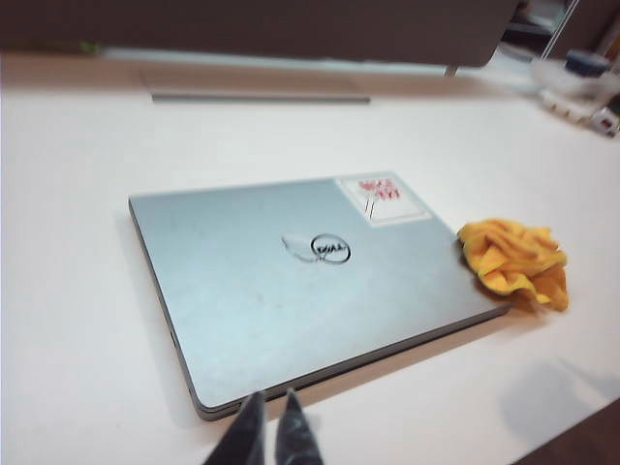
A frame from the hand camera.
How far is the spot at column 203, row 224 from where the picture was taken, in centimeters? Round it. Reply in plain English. From the lens, the spot at column 203, row 224 is about 41 cm away.
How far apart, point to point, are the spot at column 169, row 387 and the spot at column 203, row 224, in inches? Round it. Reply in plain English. The estimated distance from the spot at column 203, row 224 to the spot at column 169, row 387 is 6 in.
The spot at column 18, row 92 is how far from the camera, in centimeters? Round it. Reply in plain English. From the lens, the spot at column 18, row 92 is about 53 cm away.
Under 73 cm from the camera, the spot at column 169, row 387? Yes.
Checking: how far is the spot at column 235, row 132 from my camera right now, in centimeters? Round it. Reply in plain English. The depth of the spot at column 235, row 132 is 58 cm.
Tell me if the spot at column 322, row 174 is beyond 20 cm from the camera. Yes.
